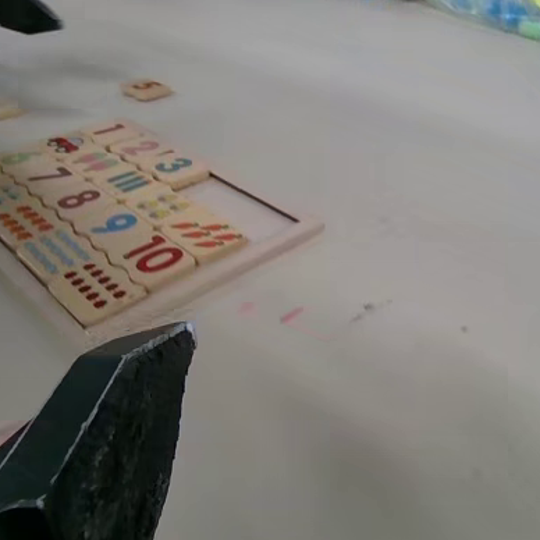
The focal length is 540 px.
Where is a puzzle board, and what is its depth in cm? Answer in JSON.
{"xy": [112, 226], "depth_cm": 26.1}
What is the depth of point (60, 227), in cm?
26.0
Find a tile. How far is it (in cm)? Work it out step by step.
Location: (96, 291)
Opposite edges: (65, 307), (125, 272)
Apparent size = sqrt((125 - 65)^2 + (307 - 272)^2) = 69 px
True size ≈ 2.8 cm
Distance from the camera = focal length * true size / apparent size = 540 * 2.8 / 69 = 21.9 cm
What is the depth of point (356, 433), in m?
0.173
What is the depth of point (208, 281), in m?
0.232
